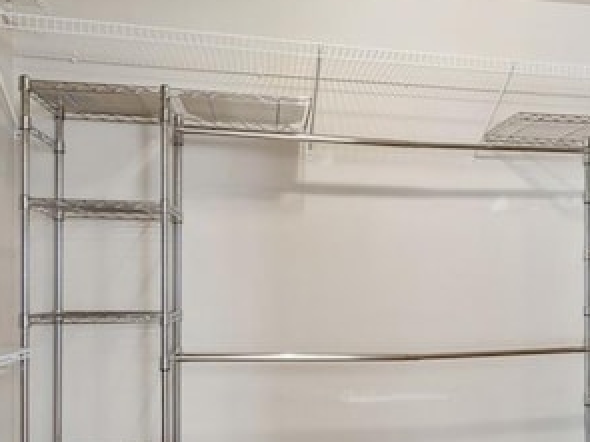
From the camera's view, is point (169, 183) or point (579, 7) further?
point (579, 7)

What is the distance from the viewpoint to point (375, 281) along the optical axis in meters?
2.59

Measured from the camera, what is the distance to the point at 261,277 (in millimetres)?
2551

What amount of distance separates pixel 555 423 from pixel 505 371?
1.12 ft

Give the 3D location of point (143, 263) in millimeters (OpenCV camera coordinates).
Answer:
(-581, 174, 2513)

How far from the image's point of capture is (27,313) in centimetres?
214

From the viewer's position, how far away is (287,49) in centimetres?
262

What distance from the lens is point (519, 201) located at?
8.75 ft

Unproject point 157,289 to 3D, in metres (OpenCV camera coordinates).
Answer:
(-0.53, 0.28, 2.51)

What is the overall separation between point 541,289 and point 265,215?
4.12 feet

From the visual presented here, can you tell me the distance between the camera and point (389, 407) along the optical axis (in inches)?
100

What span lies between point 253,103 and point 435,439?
1.57 meters

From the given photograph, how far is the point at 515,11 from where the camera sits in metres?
2.73

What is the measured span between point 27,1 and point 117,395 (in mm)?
1530

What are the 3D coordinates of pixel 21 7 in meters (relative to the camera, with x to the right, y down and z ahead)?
(-1.01, -0.79, 2.58)

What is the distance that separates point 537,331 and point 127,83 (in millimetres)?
1994

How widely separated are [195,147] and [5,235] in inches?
29.7

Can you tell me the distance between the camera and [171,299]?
2262 mm

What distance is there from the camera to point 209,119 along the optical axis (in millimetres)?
2554
